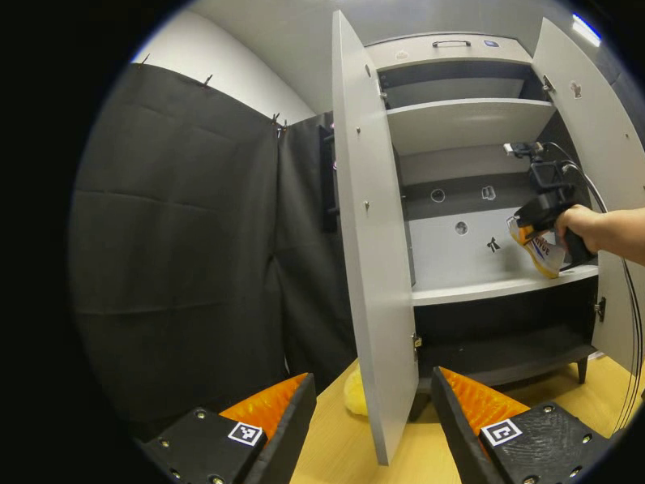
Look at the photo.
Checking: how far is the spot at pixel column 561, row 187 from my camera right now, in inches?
Estimated at 10.3 inches.
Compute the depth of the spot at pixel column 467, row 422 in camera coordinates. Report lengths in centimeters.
It's roughly 6.6 centimeters from the lens.
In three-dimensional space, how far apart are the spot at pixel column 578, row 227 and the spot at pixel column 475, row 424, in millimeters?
Estimated: 354 millimeters.
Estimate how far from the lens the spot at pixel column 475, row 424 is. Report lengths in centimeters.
Approximately 6.5 centimeters.
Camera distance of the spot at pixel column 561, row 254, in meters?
0.301 meters from the camera.
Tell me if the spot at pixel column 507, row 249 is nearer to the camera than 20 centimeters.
No.
